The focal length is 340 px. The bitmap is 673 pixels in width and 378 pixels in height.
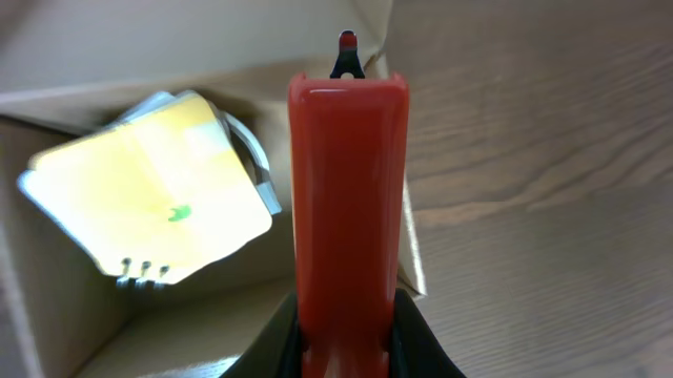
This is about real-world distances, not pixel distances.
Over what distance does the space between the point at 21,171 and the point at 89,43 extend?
0.076m

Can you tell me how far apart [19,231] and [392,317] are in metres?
0.182

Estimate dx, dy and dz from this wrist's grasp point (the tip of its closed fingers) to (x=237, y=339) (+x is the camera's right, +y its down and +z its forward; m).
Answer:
(-0.055, 0.048, 0.090)

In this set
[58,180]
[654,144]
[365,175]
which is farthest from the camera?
[654,144]

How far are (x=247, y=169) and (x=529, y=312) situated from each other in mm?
285

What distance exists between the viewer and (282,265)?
26.8 cm

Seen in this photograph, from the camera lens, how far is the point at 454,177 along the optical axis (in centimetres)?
29.5

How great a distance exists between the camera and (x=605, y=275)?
325 millimetres

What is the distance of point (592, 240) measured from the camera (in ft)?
1.054

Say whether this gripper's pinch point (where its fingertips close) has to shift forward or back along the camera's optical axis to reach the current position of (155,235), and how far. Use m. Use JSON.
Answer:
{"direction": "forward", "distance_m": 0.069}

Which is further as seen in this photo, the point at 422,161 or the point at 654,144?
the point at 654,144

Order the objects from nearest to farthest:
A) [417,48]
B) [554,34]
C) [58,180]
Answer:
[58,180] < [417,48] < [554,34]

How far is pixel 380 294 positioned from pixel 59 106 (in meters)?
0.184

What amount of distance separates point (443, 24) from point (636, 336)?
355 mm

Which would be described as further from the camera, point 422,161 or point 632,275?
point 632,275

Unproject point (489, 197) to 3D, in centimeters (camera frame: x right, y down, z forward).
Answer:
(13.3, 0.7, 30.1)

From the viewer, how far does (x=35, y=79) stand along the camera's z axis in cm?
16.3

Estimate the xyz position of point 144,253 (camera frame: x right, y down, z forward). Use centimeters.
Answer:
(-9.3, 3.1, 16.3)

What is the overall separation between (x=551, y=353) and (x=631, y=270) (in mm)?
115

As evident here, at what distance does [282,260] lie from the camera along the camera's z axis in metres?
0.268

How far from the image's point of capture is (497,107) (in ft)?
0.983

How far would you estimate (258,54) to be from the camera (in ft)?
0.586

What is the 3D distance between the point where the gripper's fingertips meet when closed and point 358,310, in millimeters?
27

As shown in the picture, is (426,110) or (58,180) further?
(426,110)

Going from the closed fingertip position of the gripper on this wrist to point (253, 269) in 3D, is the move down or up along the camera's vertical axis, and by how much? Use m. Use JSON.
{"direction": "down", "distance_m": 0.028}

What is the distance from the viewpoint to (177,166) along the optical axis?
166 mm

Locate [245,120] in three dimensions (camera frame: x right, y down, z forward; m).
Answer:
(-0.071, -0.053, 0.260)
